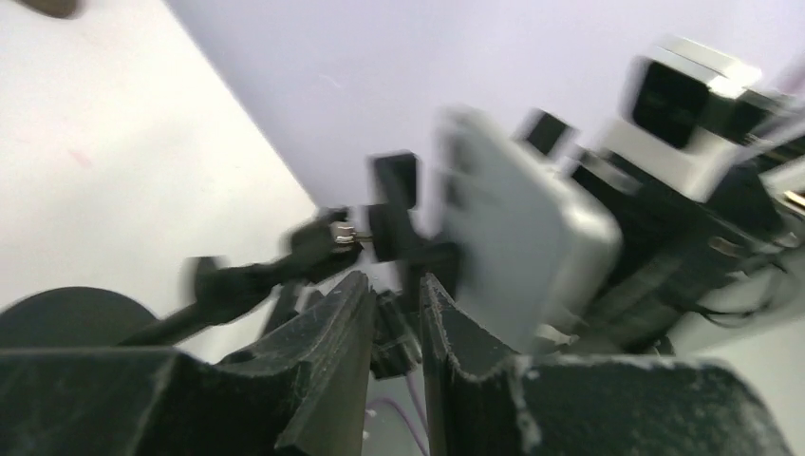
(1) How far away is the phone at <534, 232> from the hand's fingertips? In centimeters, please.
Solution: 5.2 cm.
